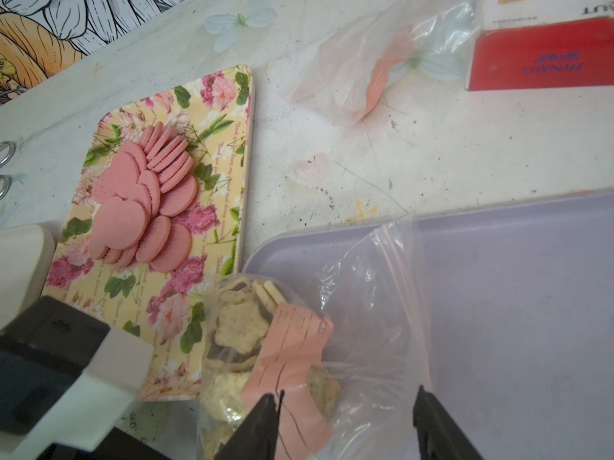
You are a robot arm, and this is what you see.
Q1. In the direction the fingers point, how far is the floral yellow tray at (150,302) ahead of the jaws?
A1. 125 mm

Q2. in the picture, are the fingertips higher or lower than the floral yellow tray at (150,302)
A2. Lower

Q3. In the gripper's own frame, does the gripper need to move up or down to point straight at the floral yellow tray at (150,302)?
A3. Down

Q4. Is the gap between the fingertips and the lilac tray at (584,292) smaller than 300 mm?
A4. Yes

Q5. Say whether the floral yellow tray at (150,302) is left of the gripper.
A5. Yes

